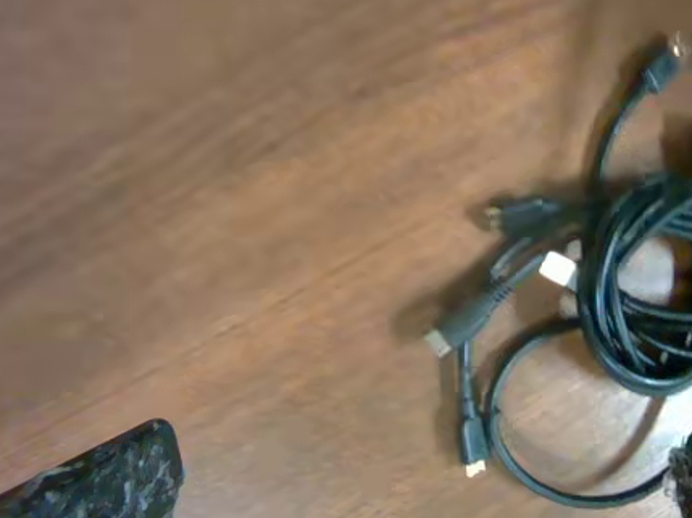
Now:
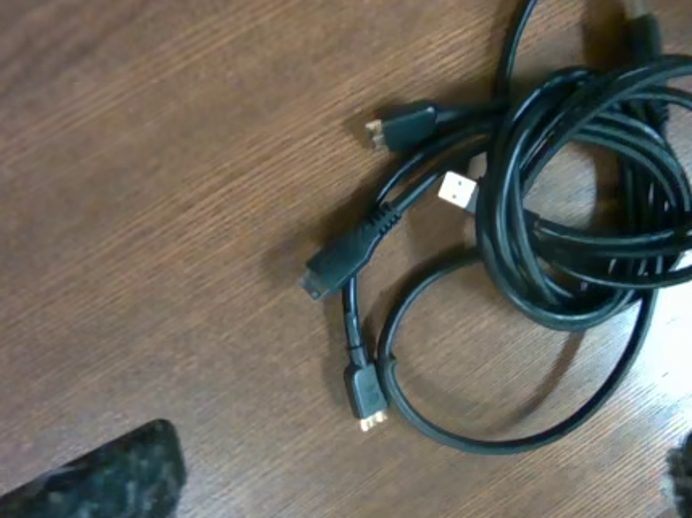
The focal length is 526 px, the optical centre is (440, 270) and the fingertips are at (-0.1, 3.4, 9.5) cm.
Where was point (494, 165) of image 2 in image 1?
[594, 248]
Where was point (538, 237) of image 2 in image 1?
[627, 311]
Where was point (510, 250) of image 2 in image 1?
[606, 320]
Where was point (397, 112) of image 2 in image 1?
[512, 202]
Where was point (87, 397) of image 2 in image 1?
[238, 429]
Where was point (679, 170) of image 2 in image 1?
out of view
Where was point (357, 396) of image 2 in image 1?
[466, 443]
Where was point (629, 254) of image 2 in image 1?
out of view
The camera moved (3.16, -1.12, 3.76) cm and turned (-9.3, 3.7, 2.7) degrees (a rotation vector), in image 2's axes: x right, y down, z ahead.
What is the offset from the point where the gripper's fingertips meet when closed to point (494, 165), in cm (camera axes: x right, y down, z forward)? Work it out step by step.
Same point in image 1: (594, 248)
Lens distortion: small
Corrected for the turn = (594, 248) rotated by (9.3, -3.7, -2.7) degrees = (557, 156)
Disparity in x = 557 − 494 = 63 px
Pixels from centre = 557 − 440 = 117 px
Depth = (focal length × move right − pixels from centre × move ahead) ÷ disparity = (526 × 3.16 − 117 × 3.76) ÷ 63 = (1662.16 − 439.92) ÷ 63 = 1222.24 ÷ 63 = 19.4 cm
Right of the camera = (x − centre x) × depth ÷ focal length = (494 − 440) × 19.4 ÷ 526 = 2.0 cm
Down from the camera = (y − centre y) × depth ÷ focal length = (165 − 270) × 19.4 ÷ 526 = -3.9 cm
From the fingertips = (right, down, depth) − fingertips = (2.0, -3.9, 19.4) − (-0.1, 3.4, 9.5) = (2.1, -7.3, 9.9) cm
Would the fingertips close on that exact spot? no
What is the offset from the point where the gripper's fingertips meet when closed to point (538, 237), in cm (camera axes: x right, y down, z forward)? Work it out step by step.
Same point in image 1: (627, 311)
Lens distortion: small
Corrected for the turn = (627, 311) rotated by (9.3, -3.7, -2.7) degrees = (589, 218)
Disparity in x = 589 − 538 = 51 px
Pixels from centre = 589 − 440 = 149 px
Depth = (focal length × move right − pixels from centre × move ahead) ÷ disparity = (526 × 3.16 − 149 × 3.76) ÷ 51 = (1662.16 − 560.24) ÷ 51 = 1101.92 ÷ 51 = 21.6 cm
Right of the camera = (x − centre x) × depth ÷ focal length = (538 − 440) × 21.6 ÷ 526 = 4.0 cm
Down from the camera = (y − centre y) × depth ÷ focal length = (237 − 270) × 21.6 ÷ 526 = -1.4 cm
From the fingertips = (right, down, depth) − fingertips = (4.0, -1.4, 21.6) − (-0.1, 3.4, 9.5) = (4.1, -4.8, 12.1) cm
Would the fingertips close on that exact spot? no
